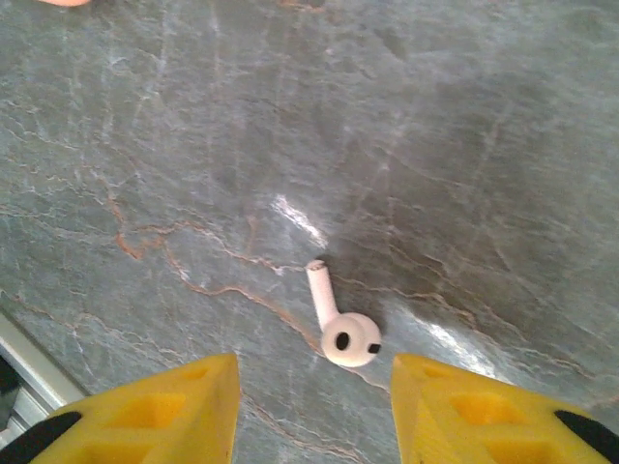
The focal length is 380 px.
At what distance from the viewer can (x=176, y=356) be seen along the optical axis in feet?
0.496

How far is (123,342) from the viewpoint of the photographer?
0.531 ft

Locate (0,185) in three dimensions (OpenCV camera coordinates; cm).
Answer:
(-13.9, -1.9, 16.7)

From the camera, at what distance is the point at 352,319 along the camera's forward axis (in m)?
0.112

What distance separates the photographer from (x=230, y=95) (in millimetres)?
114

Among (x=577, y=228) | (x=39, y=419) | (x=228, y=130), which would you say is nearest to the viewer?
(x=577, y=228)

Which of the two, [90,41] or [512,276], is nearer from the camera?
[512,276]

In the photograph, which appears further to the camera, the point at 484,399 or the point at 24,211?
the point at 24,211

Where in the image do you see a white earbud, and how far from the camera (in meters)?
(345, 333), 0.113 meters

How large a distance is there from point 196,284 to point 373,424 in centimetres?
7.8

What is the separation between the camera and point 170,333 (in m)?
0.149

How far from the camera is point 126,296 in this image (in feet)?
0.504

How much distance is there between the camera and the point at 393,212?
0.342 ft

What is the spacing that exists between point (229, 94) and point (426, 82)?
0.188 feet

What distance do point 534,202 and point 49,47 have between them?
0.167m

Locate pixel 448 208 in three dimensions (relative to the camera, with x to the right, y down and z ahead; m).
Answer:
(0.035, -0.005, 0.098)

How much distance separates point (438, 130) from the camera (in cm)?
9.5
